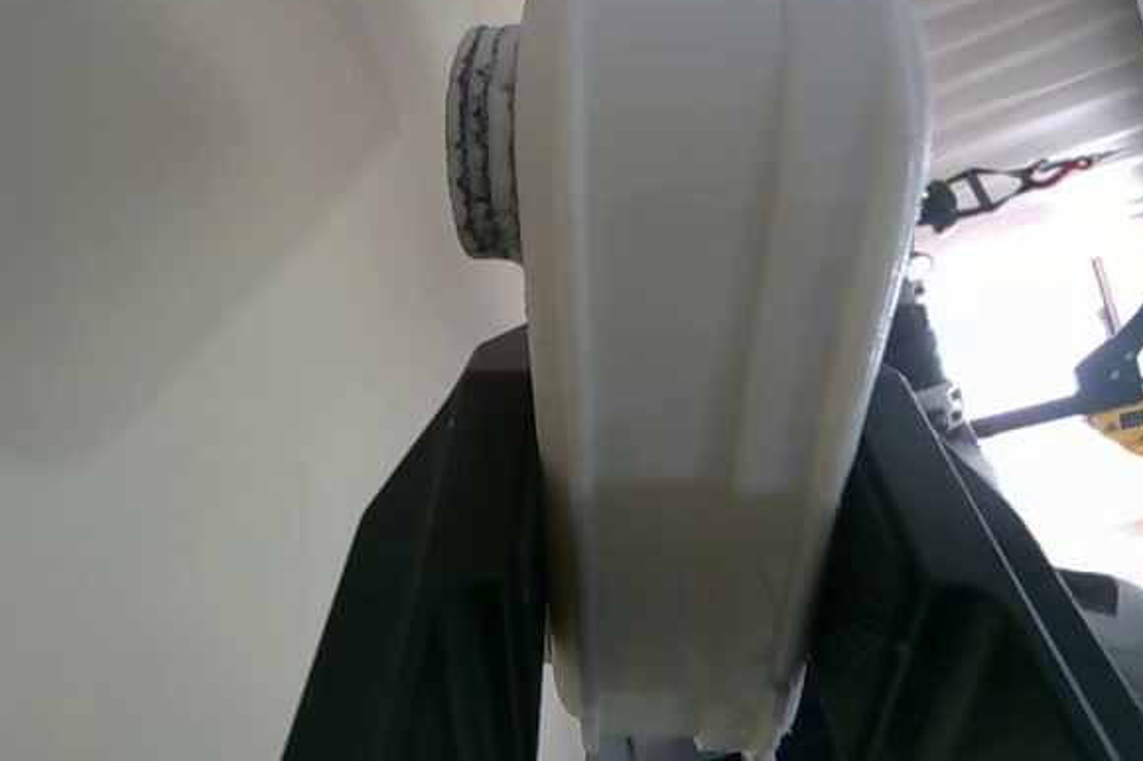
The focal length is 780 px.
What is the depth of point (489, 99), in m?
0.06
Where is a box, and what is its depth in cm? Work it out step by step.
Pixel: (718, 310)
Edges: (527, 309), (889, 326)
Apparent size = √((889 - 527)² + (326 - 309)²) = 362 px
Real size ≈ 2.6 cm
Depth = focal length × real size / apparent size = 780 × 2.6 / 362 = 5.6 cm
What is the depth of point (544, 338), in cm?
5.7
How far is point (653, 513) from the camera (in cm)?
6.0
